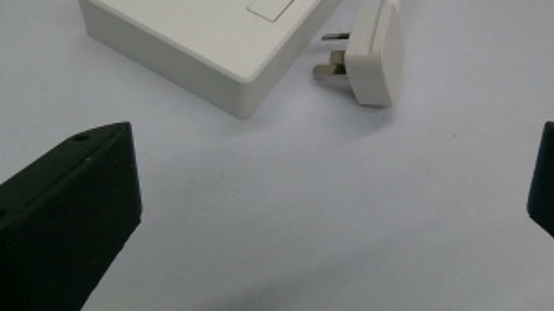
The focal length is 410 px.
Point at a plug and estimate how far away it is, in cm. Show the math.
Pixel: (369, 62)
Edge pixels: (355, 96), (365, 7)
Apparent span = sqrt((365 - 355)^2 + (96 - 7)^2) = 90 px
True span: about 3.9 cm
Depth = focal length * true span / apparent span = 410 * 3.9 / 90 = 17.8 cm
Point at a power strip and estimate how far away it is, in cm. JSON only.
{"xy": [212, 4], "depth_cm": 17.4}
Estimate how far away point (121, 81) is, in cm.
17.4
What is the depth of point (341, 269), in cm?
14.7
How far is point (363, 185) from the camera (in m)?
0.167
